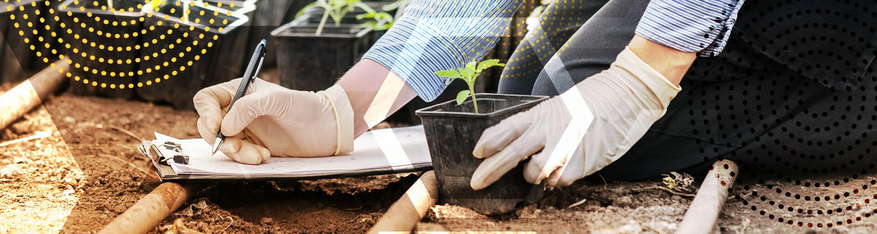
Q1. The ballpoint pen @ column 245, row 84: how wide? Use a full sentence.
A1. From the image, the width of the ballpoint pen @ column 245, row 84 is estimated at 10 mm.

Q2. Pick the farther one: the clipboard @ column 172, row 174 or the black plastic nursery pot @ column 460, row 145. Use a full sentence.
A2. Ranking the clipboard @ column 172, row 174 and the black plastic nursery pot @ column 460, row 145 by depth, the farther comes out as the clipboard.

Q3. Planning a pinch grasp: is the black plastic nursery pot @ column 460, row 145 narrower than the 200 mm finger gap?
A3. Yes

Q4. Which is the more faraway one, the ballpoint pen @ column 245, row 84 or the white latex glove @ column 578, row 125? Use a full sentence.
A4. Of the ballpoint pen @ column 245, row 84 and the white latex glove @ column 578, row 125, the one sitting further away is the ballpoint pen.

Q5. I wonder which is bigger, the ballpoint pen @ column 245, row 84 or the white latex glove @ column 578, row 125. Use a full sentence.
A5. Setting the ballpoint pen @ column 245, row 84 against the white latex glove @ column 578, row 125, the bigger one is the white latex glove.

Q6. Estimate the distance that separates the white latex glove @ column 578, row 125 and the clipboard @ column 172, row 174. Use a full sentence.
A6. The direct distance between the white latex glove @ column 578, row 125 and the clipboard @ column 172, row 174 works out to 425 mm.

